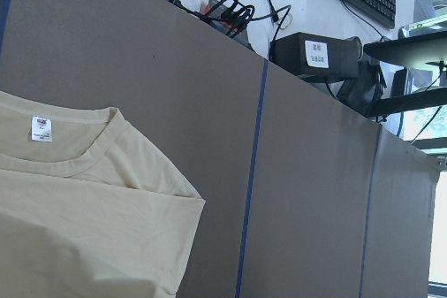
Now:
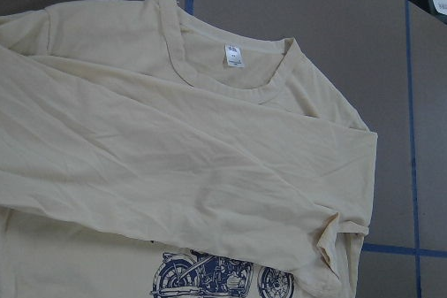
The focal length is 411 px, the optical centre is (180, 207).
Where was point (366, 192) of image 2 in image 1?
[180, 259]
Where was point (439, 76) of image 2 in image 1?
[289, 135]
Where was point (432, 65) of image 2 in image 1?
[283, 125]
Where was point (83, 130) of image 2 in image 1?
out of view
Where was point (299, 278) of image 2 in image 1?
out of view
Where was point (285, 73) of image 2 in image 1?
[105, 143]
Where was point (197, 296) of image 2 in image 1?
out of view
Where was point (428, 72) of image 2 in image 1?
[278, 132]
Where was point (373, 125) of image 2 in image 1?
[204, 188]
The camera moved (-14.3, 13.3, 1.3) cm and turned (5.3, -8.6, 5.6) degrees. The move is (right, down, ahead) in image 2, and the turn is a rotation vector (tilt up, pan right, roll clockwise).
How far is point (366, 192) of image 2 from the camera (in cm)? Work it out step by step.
In image 1: (180, 259)
Lens distortion: small
Without the rotation = (180, 259) rotated by (-5.3, 8.6, -5.6) degrees = (250, 296)
Shift in x = 250 - 366 = -116 px
Pixels from centre = 250 - 180 = 70 px
Depth = (focal length · move right - pixels from centre · move ahead) / shift = (411 · (-14.3) - 70 · 1.3) / (-116) = (-5877.3 - 91) / (-116) = -5968.3 / (-116) = 51.5 cm
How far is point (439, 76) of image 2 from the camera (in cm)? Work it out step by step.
In image 1: (289, 135)
Lens distortion: small
Without the rotation = (289, 135) rotated by (-5.3, 8.6, -5.6) degrees = (350, 157)
Shift in x = 350 - 439 = -89 px
Pixels from centre = 350 - 180 = 170 px
Depth = (focal length · move right - pixels from centre · move ahead) / shift = (411 · (-14.3) - 170 · 1.3) / (-89) = (-5877.3 - 221) / (-89) = -6098.3 / (-89) = 68.5 cm
